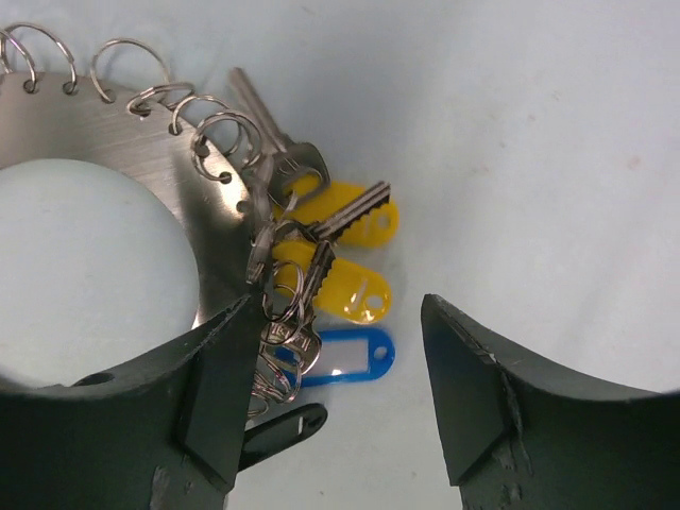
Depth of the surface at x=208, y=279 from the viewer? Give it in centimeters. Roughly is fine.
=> 16 cm
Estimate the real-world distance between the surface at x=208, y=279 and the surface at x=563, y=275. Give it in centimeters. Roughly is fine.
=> 16 cm
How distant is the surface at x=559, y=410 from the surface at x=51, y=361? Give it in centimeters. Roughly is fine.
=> 17 cm
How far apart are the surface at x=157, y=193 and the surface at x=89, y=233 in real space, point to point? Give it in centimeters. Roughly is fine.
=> 3 cm
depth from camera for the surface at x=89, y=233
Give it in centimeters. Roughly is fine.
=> 15 cm
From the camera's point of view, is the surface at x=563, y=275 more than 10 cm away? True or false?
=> True
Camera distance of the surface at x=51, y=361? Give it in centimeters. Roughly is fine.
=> 15 cm
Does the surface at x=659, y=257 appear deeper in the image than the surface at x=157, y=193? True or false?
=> True
